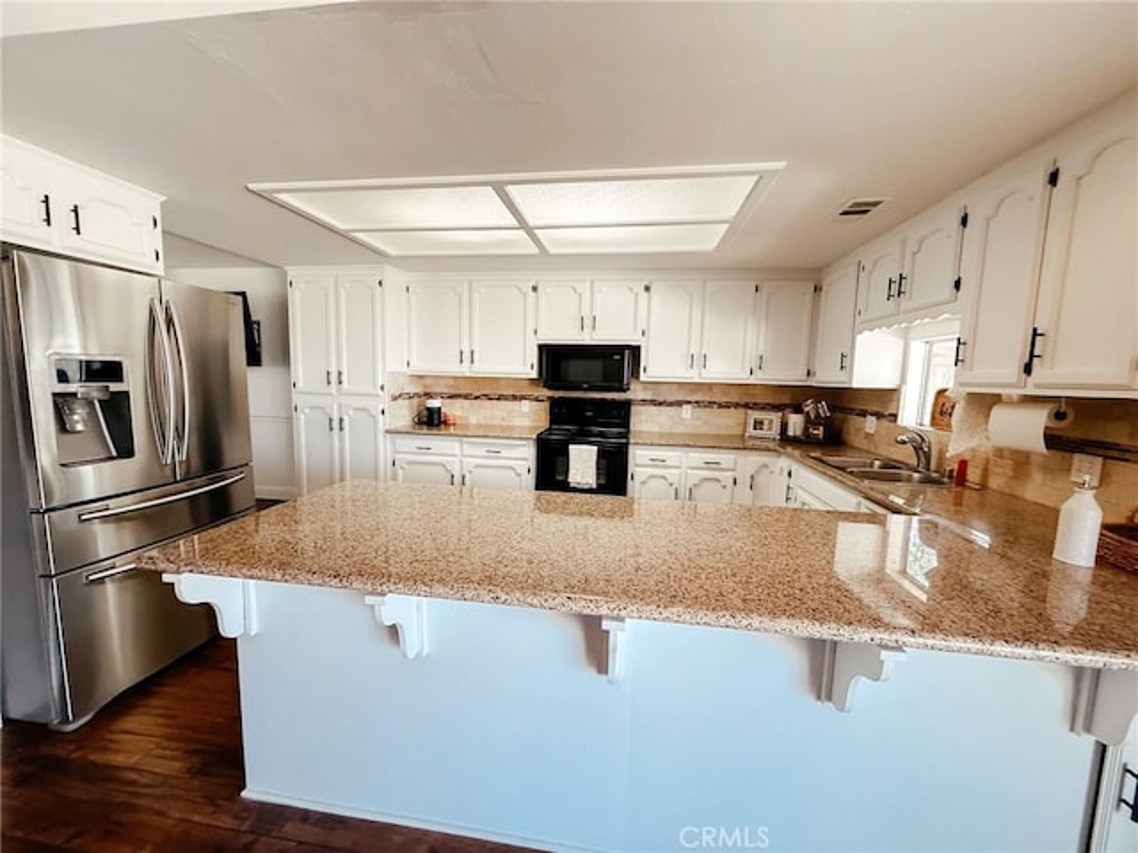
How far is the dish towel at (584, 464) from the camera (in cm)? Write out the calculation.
Opposite edges: (582, 444), (582, 489)
Real size ≈ 33.8 cm
Size in pixels = 489 − 444 = 45 px
Focal length ≈ 450 px
Distance from the camera = focal length × real size / size in pixels = 450 × 33.8 / 45 = 338.0 cm
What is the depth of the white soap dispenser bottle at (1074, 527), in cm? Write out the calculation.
Opposite edges: (1087, 475), (1072, 566)
Real size ≈ 22.7 cm
Size in pixels = √((1087 − 1072)² + (566 − 475)²) = 92 px
Distance from the camera = focal length × real size / size in pixels = 450 × 22.7 / 92 = 111.0 cm
